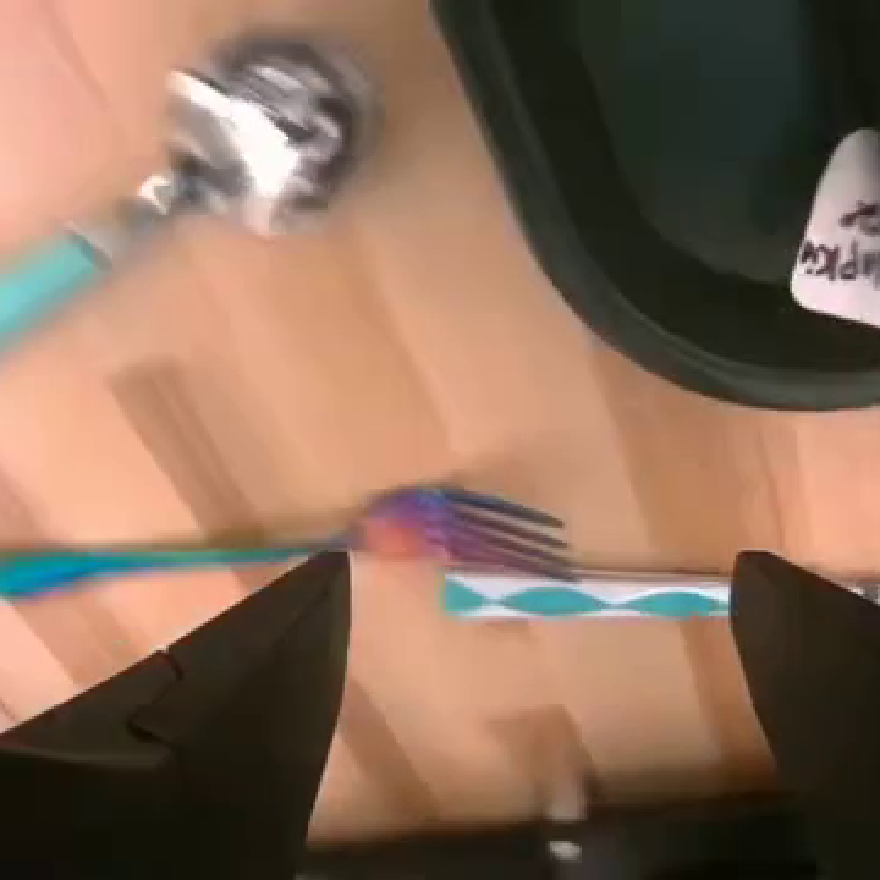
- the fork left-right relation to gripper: left
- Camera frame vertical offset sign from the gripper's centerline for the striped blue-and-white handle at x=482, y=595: down
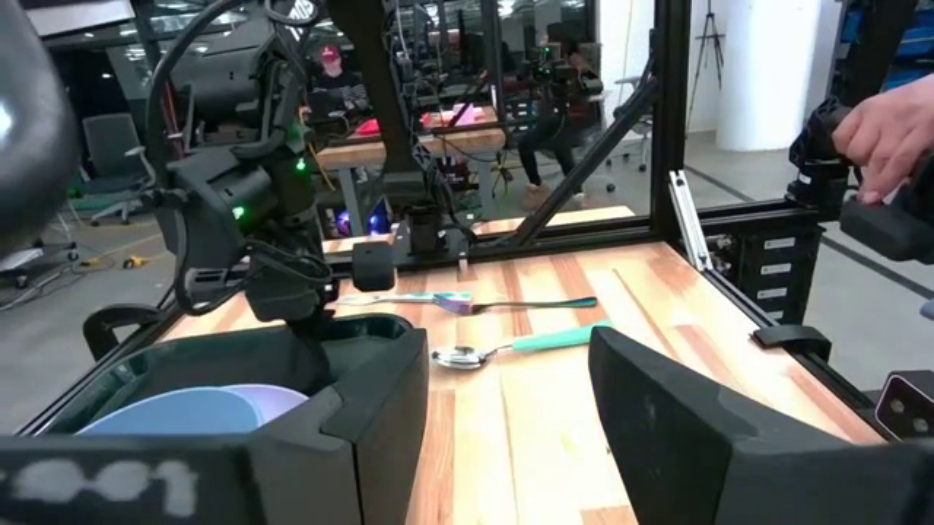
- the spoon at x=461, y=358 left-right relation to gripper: left
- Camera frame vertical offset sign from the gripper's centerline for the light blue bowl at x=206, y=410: down
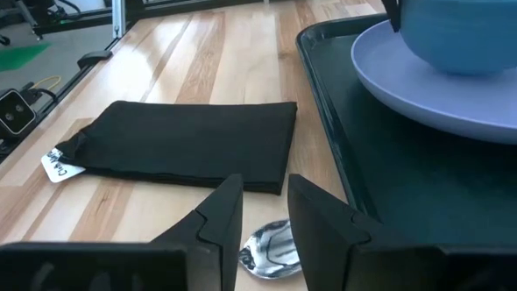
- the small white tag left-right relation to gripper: left
